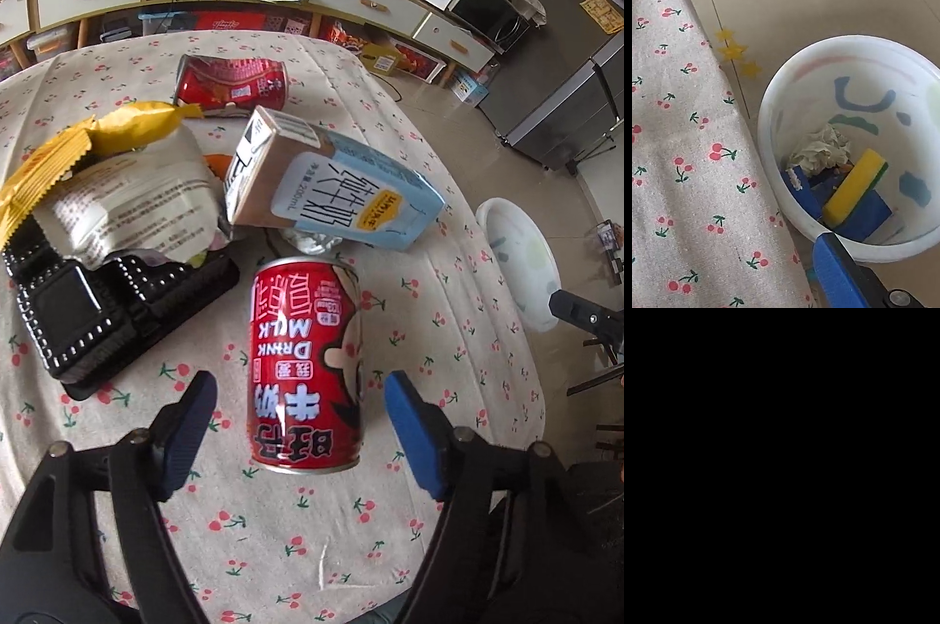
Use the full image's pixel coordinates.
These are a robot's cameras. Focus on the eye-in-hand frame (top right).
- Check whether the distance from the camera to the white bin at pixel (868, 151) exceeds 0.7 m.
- no
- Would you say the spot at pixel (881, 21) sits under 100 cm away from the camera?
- yes
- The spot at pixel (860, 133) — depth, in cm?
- 38.9 cm
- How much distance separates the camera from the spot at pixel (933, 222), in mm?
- 224 mm
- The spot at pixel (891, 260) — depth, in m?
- 0.193 m
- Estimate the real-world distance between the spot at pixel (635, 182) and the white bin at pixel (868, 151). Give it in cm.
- 23.8 cm
